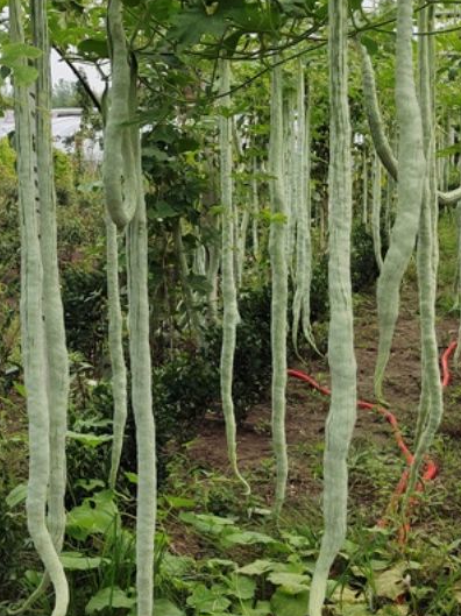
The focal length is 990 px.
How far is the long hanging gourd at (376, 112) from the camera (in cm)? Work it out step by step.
Endpoints: (358, 40), (393, 180)
Real size ≈ 30.5 cm
Apparent size = √((393 - 358)² + (180 - 40)²) = 144 px
Depth = focal length × real size / apparent size = 990 × 30.5 / 144 = 209.7 cm
